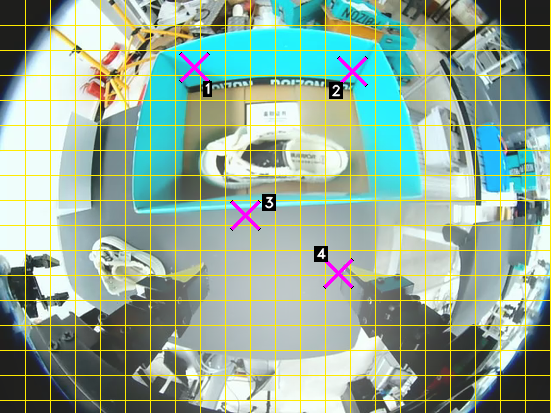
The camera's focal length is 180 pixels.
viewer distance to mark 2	27.9 cm
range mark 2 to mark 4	42.8 cm
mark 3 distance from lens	34.7 cm
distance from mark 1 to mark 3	32.3 cm
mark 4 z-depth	35.1 cm
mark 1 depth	25.5 cm
